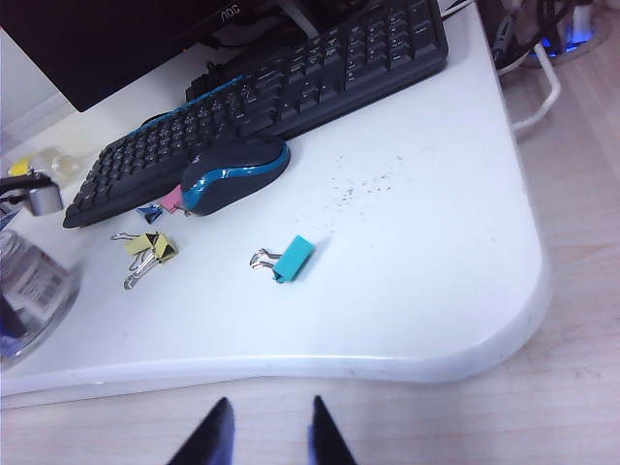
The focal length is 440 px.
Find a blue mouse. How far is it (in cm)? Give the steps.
Pixel: (225, 173)
Edge pixels: (182, 193), (285, 142)
Span in the image = sqrt((285 - 182)**2 + (193 - 142)**2) = 115 px
Real span ~ 9.2 cm
Depth = focal length * real span / span in the image = 440 * 9.2 / 115 = 35.2 cm
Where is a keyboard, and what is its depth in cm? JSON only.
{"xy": [386, 48], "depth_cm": 35.8}
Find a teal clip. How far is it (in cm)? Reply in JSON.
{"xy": [297, 252], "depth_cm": 24.7}
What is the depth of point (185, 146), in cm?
43.8
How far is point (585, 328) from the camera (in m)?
0.21
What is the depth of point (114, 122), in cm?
70.3
